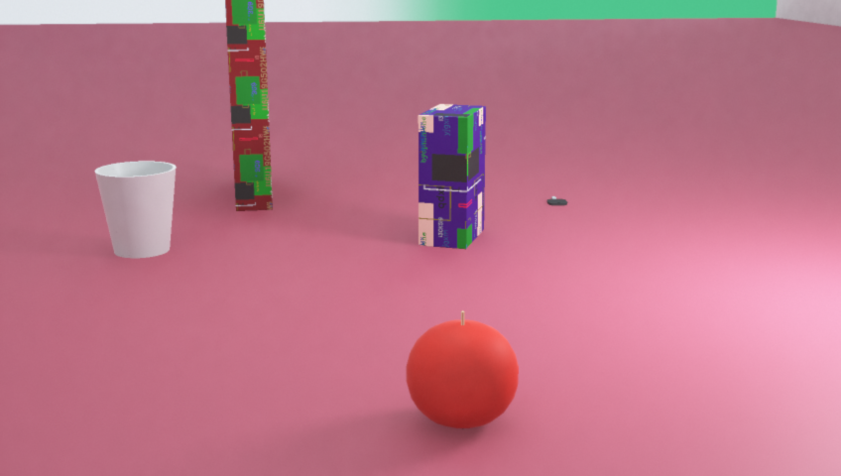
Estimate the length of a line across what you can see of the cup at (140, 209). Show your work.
Actual span ~ 7.5 cm
Endpoints: (104, 209), (172, 209)
Span in pixels = 172 - 104 = 68 px
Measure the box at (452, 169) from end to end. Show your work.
Actual span ~ 17.0 cm
Endpoints: (452, 105), (452, 247)
Span in pixels = 247 - 105 = 142 px
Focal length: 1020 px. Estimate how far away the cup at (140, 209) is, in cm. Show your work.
Distance from the camera = focal length * actual span / span in pixels = 1020 * 7.5 / 68 = 112.5 cm
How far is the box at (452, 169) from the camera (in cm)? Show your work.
Distance from the camera = focal length * actual span / span in pixels = 1020 * 17.0 / 142 = 122.1 cm
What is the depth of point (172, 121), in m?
2.160
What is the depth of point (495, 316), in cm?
98.9
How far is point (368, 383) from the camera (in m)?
0.836
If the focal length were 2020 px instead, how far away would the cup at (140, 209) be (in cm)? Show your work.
Distance from the camera = focal length * actual span / span in pixels = 2020 * 7.5 / 68 = 222.8 cm
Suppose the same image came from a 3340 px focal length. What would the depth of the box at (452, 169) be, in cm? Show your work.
Distance from the camera = focal length * actual span / span in pixels = 3340 * 17.0 / 142 = 399.9 cm
